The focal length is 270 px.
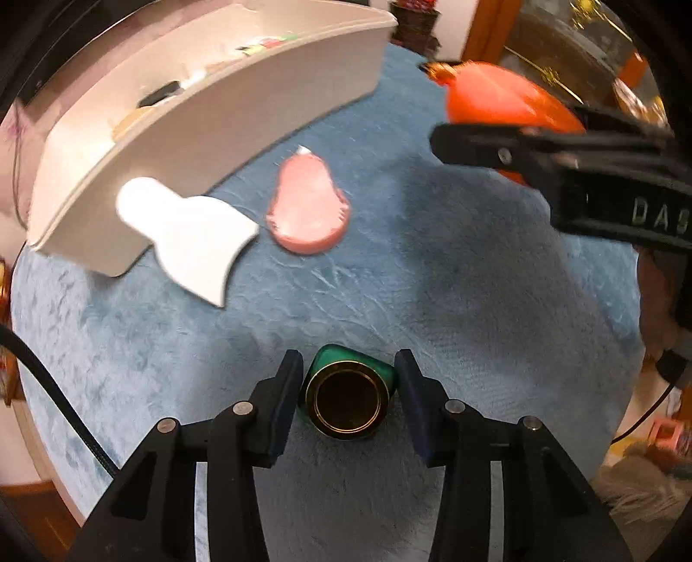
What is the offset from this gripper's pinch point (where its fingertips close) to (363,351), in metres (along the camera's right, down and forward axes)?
(0.010, 0.000, 0.015)

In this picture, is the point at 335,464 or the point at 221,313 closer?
the point at 335,464

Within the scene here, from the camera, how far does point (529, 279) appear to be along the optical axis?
16.0cm

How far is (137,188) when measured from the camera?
0.110 m

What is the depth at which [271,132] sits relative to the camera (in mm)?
177

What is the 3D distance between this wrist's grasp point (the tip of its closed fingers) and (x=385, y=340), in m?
0.028

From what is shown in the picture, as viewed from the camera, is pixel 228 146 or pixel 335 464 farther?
pixel 228 146

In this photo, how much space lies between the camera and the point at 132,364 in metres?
0.135

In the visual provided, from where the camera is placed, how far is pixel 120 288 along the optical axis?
0.490 feet

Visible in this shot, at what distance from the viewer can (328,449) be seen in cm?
12.8

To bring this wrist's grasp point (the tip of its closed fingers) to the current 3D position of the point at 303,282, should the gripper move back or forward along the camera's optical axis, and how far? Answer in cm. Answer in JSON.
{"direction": "forward", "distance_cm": 2.5}

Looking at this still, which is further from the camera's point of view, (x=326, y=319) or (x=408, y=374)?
(x=326, y=319)

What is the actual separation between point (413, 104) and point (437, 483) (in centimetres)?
31.1

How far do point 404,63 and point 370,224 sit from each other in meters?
0.254

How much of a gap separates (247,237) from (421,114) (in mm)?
194

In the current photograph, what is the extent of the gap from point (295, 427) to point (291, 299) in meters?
0.074

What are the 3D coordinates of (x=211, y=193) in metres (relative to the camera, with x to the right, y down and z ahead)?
(-0.103, -0.073, 0.174)

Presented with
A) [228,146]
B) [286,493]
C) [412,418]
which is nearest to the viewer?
[412,418]

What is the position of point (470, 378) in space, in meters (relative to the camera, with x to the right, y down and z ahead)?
(0.075, 0.054, 0.141)

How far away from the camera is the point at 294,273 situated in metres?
0.157

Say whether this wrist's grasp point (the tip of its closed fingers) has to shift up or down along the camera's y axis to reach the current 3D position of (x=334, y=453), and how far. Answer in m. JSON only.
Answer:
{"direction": "down", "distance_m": 0.057}

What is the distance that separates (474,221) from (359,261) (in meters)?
0.091

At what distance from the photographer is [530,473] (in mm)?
42

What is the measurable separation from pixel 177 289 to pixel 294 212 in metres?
0.094

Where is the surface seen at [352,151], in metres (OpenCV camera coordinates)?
(0.004, -0.106, 0.186)

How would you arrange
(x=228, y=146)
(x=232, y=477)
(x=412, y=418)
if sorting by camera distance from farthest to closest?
1. (x=228, y=146)
2. (x=412, y=418)
3. (x=232, y=477)

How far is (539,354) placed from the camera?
145mm
